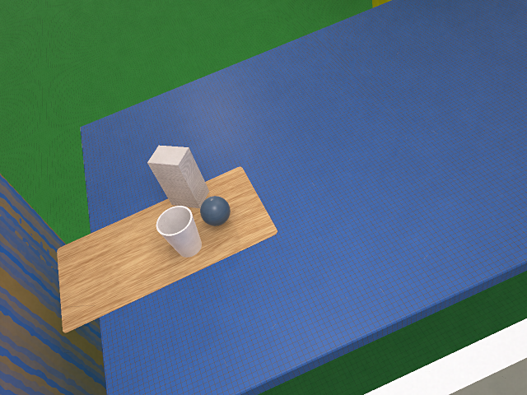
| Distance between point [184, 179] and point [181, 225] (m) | 0.08 |
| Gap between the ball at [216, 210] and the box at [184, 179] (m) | 0.03 |
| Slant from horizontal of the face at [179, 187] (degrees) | 90 |
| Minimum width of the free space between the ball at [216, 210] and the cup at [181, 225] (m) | 0.02 |
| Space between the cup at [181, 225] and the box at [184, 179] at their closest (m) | 0.06 |
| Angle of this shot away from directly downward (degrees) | 44 |
